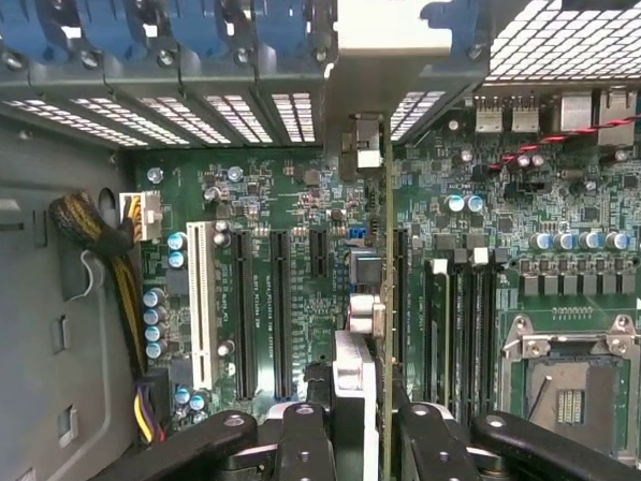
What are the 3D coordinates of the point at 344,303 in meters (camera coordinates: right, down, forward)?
(0.013, 0.034, 0.225)

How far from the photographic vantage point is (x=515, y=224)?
22.3cm

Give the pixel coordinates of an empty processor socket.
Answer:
[571,383]

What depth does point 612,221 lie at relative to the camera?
0.728ft

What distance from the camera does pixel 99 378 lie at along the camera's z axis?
19.6 centimetres

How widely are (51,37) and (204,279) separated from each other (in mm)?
130

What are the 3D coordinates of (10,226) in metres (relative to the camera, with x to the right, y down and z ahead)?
(-0.105, -0.005, 0.144)

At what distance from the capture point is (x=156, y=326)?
0.220 meters

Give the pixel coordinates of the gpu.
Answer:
(369, 309)

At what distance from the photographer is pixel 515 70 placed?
170 millimetres

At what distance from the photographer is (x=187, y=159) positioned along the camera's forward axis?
223 millimetres

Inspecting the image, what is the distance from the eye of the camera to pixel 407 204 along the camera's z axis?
22.3 centimetres

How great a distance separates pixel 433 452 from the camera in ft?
0.280

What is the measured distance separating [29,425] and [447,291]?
0.173 meters

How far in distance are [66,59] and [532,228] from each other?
21.5cm

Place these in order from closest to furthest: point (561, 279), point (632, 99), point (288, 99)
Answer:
point (288, 99) → point (632, 99) → point (561, 279)

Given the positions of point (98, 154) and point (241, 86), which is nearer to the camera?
point (241, 86)

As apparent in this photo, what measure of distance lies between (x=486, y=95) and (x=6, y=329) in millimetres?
215

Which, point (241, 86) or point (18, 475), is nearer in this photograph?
point (241, 86)
